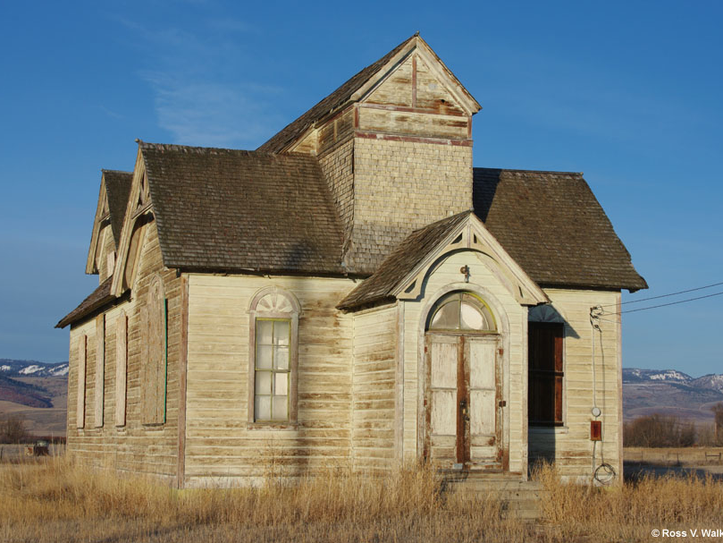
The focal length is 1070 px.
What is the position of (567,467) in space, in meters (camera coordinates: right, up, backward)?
(4.23, -4.01, -21.94)

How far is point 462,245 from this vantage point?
19496mm

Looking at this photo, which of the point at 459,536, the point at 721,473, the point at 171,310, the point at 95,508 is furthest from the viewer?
the point at 721,473

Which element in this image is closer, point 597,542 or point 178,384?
point 597,542

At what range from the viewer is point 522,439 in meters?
19.3

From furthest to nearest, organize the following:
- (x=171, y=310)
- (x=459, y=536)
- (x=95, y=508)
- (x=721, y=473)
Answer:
(x=721, y=473) → (x=171, y=310) → (x=95, y=508) → (x=459, y=536)

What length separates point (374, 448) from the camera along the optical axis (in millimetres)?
19781

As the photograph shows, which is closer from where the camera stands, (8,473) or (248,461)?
(248,461)

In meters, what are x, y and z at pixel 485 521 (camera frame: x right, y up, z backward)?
(1.84, -3.71, -15.88)

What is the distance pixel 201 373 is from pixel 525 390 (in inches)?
239

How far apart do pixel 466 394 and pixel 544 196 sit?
715cm

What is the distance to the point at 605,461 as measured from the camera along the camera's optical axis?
73.2 ft

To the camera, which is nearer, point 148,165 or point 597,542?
point 597,542

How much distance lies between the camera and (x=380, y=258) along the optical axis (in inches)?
855

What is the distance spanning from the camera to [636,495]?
1947 cm

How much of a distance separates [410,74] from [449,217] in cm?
384

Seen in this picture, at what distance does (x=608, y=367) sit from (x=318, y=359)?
6.31 meters

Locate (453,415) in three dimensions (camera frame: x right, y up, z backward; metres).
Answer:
(1.65, -2.58, -19.18)

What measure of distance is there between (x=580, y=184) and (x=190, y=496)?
12078mm

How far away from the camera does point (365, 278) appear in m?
21.5

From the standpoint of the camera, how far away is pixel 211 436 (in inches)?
789

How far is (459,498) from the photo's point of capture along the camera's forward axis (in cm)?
1806

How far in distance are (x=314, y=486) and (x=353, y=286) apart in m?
4.77
